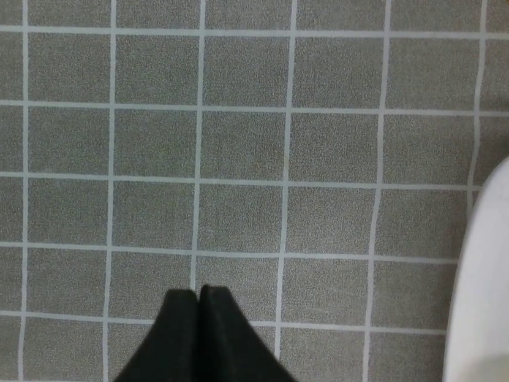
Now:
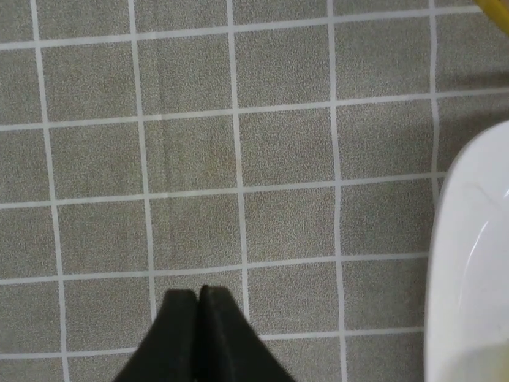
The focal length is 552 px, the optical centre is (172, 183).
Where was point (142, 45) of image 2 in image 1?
[209, 40]
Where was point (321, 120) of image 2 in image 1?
[368, 126]
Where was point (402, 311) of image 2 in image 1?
[426, 313]
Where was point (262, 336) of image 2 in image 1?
[291, 324]
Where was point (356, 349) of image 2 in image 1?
[379, 345]
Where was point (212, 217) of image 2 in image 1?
[256, 207]
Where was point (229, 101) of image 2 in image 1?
[284, 100]
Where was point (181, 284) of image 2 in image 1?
[221, 265]
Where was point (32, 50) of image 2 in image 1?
[107, 36]
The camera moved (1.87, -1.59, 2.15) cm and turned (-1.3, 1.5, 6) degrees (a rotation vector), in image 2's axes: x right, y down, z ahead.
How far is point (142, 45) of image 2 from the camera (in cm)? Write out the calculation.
In image 1: (209, 40)
Lens distortion: small
Without the rotation = (209, 40) rotated by (1.3, -1.5, -6) degrees = (179, 24)
Shift in x = 179 - 142 = 37 px
Pixels from centre = 179 - 172 = 7 px
Depth = (focal length * move right - pixels from centre * move ahead) / shift = (552 * 1.87 - 7 * 2.15) / 37 = (1032.24 - 15.05) / 37 = 1017.19 / 37 = 27.5 cm
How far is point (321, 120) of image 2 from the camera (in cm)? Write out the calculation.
In image 1: (368, 126)
Lens distortion: small
Without the rotation = (368, 126) rotated by (1.3, -1.5, -6) degrees = (345, 95)
Shift in y = 95 - 120 = -25 px
Pixels from centre = 95 - 183 = -88 px
Depth = (focal length * move down - pixels from centre * move ahead) / shift = (552 * (-1.59) - (-88) * 2.15) / (-25) = (-877.68 - (-189.2)) / (-25) = -688.48 / (-25) = 27.5 cm
